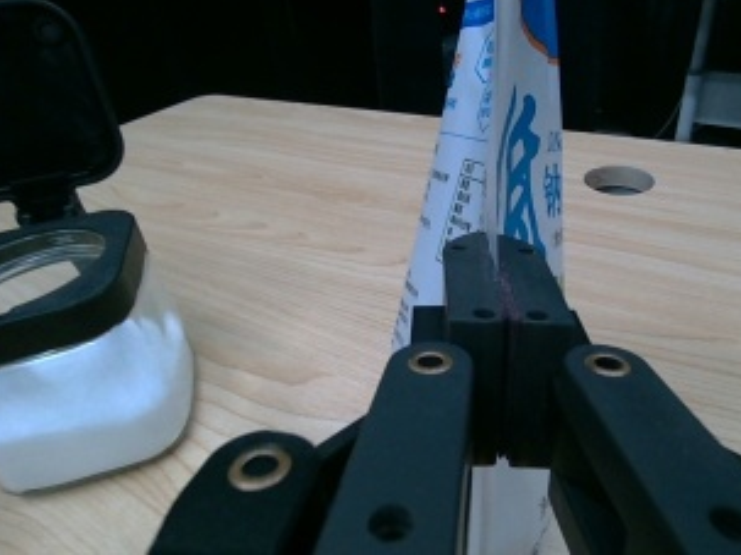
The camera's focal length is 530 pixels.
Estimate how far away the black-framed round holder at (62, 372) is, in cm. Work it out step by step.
Actual size ≈ 17.8 cm
Opposite edges: (59, 11), (59, 482)
Apparent size = 482 - 11 = 471 px
Distance = focal length · actual size / apparent size = 530 · 17.8 / 471 = 20.0 cm
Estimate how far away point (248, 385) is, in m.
0.245
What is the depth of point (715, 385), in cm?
22.3
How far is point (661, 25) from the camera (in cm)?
157.1
